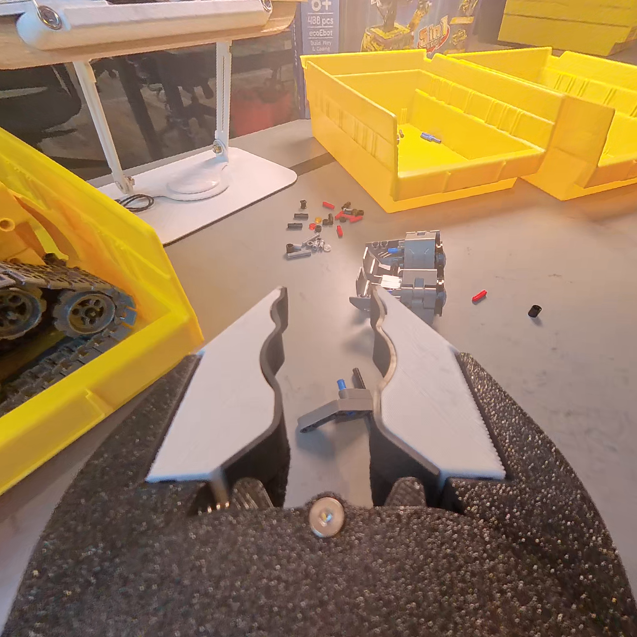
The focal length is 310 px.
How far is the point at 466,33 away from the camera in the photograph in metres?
0.54

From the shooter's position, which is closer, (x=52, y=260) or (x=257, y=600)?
(x=257, y=600)

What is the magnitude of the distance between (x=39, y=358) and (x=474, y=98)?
0.56 m

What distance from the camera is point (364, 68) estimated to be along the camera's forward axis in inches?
18.81

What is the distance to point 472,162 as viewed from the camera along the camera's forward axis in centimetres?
32.6

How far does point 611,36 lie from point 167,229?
3.284 feet

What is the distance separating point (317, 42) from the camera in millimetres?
499

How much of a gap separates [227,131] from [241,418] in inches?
17.45

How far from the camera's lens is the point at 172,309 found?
0.20m

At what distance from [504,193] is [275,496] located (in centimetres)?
43.0

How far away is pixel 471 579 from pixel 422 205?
38.3 centimetres

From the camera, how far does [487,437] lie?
0.07 m

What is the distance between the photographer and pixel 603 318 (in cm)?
24.5

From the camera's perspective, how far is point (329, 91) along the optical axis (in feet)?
1.28

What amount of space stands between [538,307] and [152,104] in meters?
2.60

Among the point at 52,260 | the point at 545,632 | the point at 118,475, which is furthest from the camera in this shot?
the point at 52,260

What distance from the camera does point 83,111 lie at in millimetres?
2588

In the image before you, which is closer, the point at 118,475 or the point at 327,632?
the point at 327,632

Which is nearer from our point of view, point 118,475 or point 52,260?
point 118,475

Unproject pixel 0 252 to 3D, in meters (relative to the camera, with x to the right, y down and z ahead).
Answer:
(-0.185, -0.038, 0.193)

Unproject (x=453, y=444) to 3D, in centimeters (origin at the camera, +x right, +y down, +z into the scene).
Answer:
(3.0, 2.8, 6.6)

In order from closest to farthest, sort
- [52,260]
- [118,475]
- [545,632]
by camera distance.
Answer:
[545,632], [118,475], [52,260]

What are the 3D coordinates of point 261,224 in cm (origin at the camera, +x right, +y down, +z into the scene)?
(-6.2, -10.5, 34.9)
